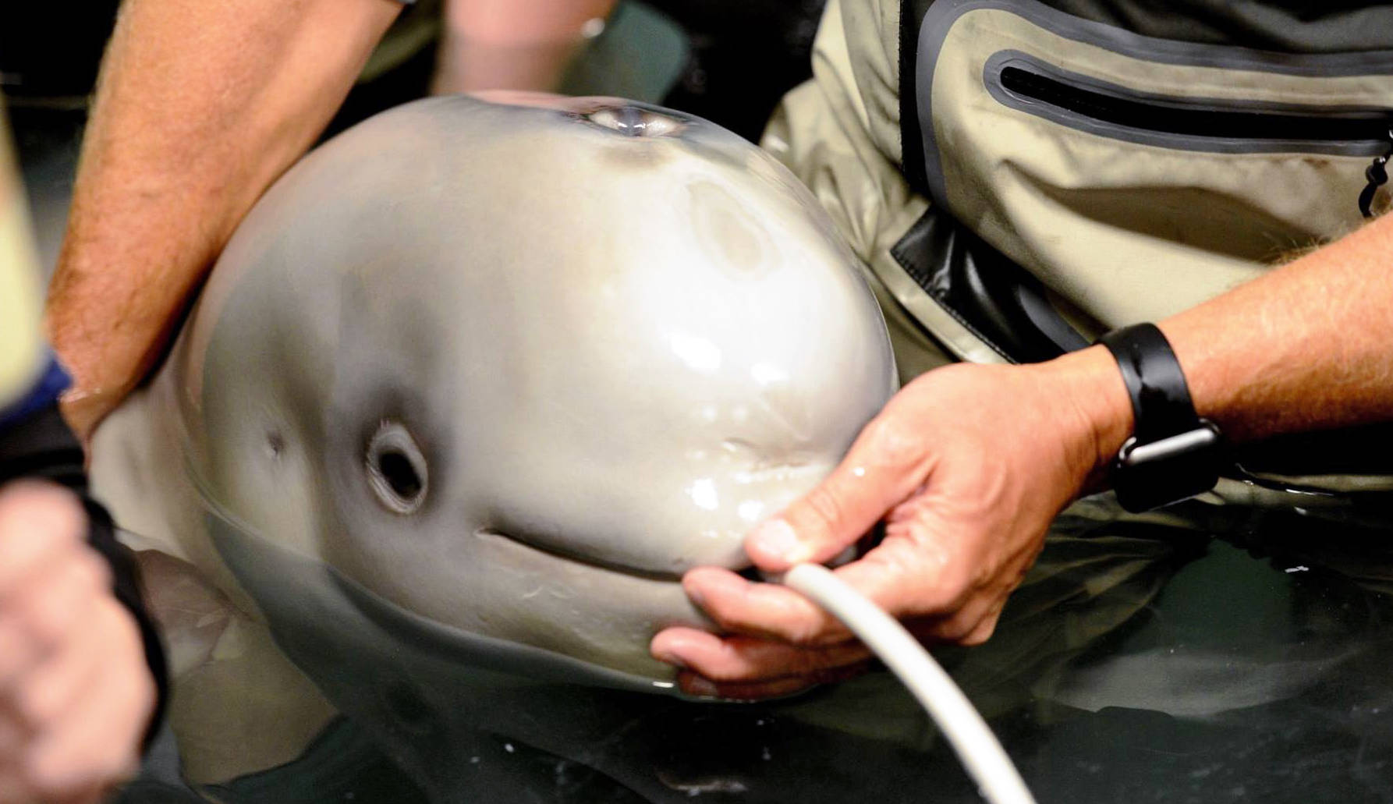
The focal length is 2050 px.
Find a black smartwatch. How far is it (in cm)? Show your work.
Pixel: (1160, 425)
Edge pixels: (1139, 324), (1175, 501)
Size in the image = sqrt((1175 - 1139)**2 + (501 - 324)**2) = 181 px
True size ~ 6.5 cm
Depth = focal length * true size / size in the image = 2050 * 6.5 / 181 = 73.6 cm
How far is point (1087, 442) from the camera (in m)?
0.723
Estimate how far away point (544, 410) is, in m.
0.659
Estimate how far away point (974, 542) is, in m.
0.670
